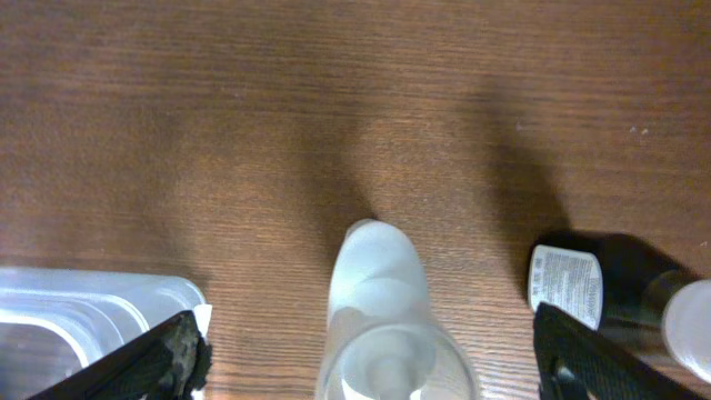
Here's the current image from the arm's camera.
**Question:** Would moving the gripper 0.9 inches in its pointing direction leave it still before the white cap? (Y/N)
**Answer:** N

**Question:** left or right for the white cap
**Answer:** right

